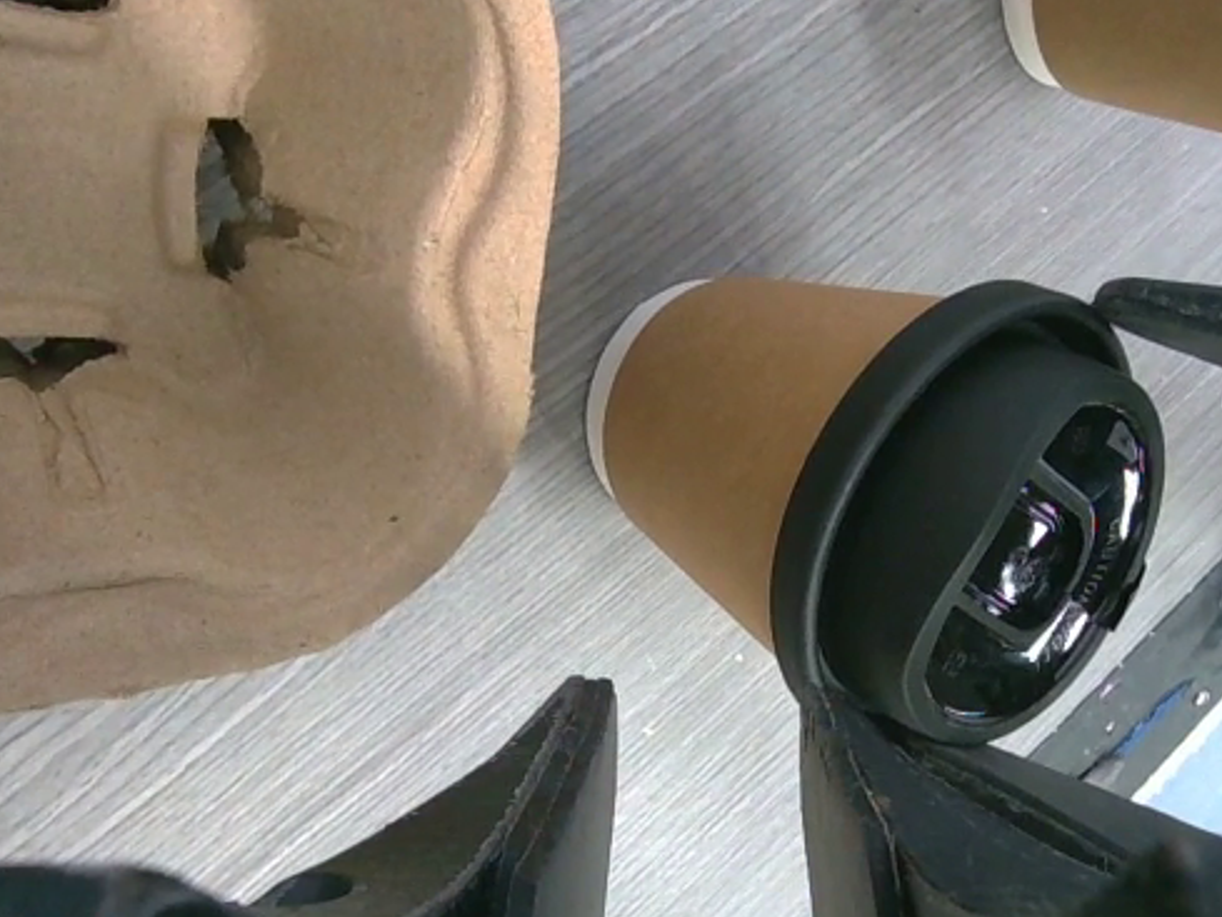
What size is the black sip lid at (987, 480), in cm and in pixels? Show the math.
Real span ≈ 7.4 cm
Edges: (900, 723), (1054, 295)
Span in the image = √((1054 - 900)² + (723 - 295)²) = 455 px
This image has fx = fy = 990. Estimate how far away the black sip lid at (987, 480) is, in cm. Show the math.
Distance = focal length · real span / span in the image = 990 · 7.4 / 455 = 16.1 cm
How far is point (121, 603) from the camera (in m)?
0.115
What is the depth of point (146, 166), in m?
0.132
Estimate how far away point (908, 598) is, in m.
0.150
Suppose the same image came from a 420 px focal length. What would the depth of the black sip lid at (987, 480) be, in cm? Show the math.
Distance = focal length · real span / span in the image = 420 · 7.4 / 455 = 6.8 cm
